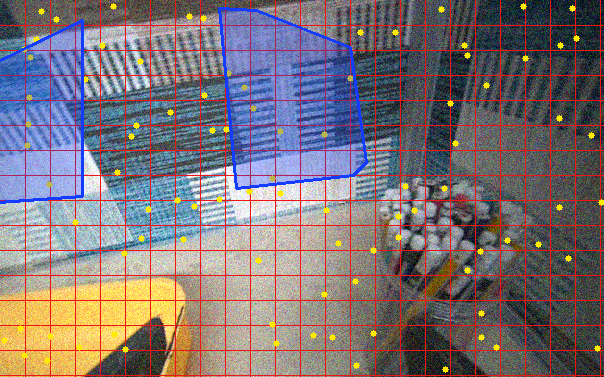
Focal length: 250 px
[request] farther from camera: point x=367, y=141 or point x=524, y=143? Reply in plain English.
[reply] Point x=367, y=141, I'd say.
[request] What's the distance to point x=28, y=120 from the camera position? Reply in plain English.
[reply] That's 36.0cm.
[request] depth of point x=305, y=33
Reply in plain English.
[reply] 38.9cm or so.
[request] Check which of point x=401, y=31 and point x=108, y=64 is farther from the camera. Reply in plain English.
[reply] The farther one is point x=401, y=31.
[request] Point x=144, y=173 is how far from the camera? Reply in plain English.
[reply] Roughly 43.2cm.
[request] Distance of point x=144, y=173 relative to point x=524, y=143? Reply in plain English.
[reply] Around 55.7cm.
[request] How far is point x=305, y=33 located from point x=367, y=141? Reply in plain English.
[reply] I'd say 20.7cm.
